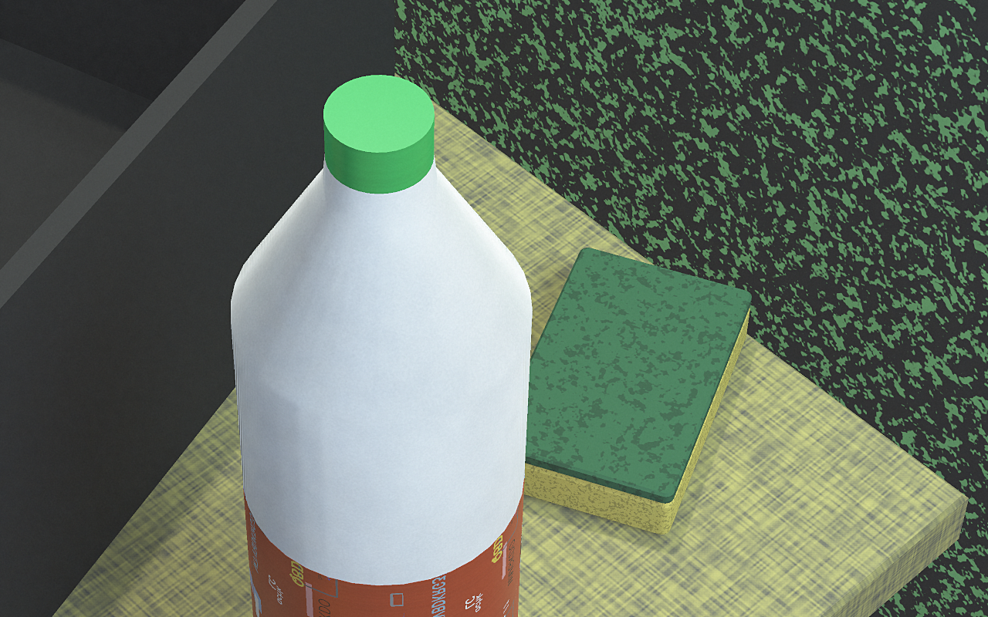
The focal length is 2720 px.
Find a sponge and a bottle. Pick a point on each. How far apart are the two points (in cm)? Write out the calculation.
Sponge: at (628, 387), depth ≈ 104.5 cm
Bottle: at (382, 382), depth ≈ 76.0 cm
Difference across the image ≈ 8.3 cm
Depth difference = 104.5 − 76.0 = 28.5 cm
Straight-line distance = √(difference across the image² + depth difference²) = √(8.3² + 28.5²) = 29.7 cm
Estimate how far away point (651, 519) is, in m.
1.023
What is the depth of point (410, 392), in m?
0.762
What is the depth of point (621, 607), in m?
1.008
